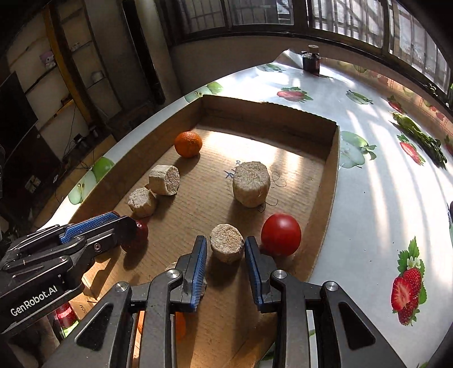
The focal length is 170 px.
1. Which way does the orange at pixel (x=187, y=143) slide in the picture if it's pulled toward the red tomato at pixel (x=280, y=231), right or left? Answer in JSON.
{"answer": "right"}
2. Where would you grab the shallow cardboard tray at pixel (x=297, y=146), its right or left side, to pull it out toward the nearest side edge of the image? Answer in JSON.
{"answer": "right"}
3. Pushing the red tomato at pixel (x=280, y=231) away from the orange at pixel (x=187, y=143): right or left, camera view? Answer in JSON.
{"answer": "right"}
